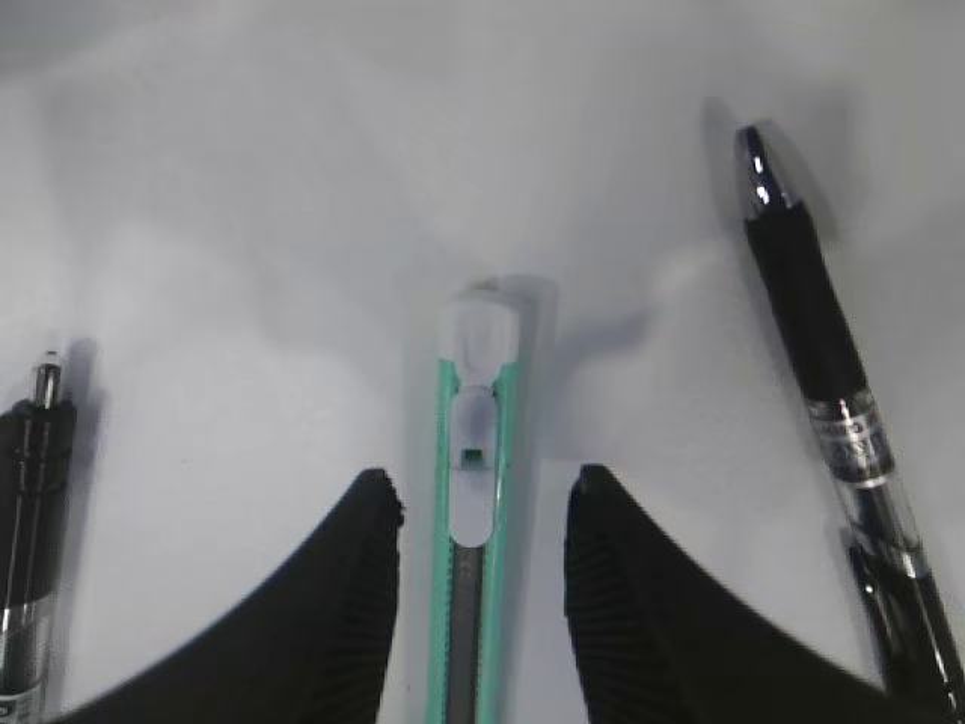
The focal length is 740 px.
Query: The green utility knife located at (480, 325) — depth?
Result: 14.9 centimetres.
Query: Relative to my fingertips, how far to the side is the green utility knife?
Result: Right by 0.1 centimetres.
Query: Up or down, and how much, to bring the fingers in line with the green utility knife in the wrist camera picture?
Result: Up by 1.3 centimetres.
